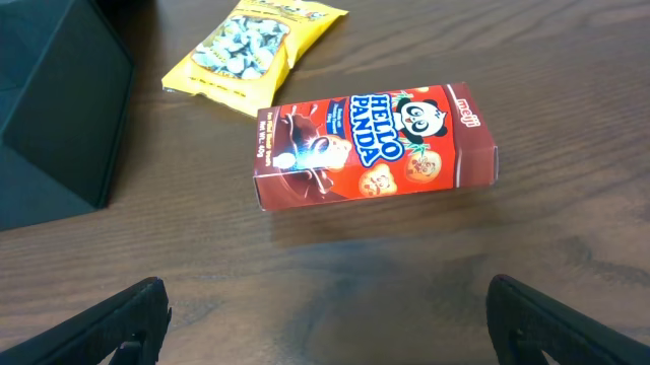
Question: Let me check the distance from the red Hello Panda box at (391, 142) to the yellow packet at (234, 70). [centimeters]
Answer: Around 16.1 cm.

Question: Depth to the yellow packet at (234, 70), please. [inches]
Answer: 11.0 in.

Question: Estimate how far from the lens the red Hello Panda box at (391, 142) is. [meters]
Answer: The red Hello Panda box at (391, 142) sits about 0.192 m away.

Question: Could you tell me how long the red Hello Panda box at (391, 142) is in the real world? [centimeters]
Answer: That's around 13.7 cm.

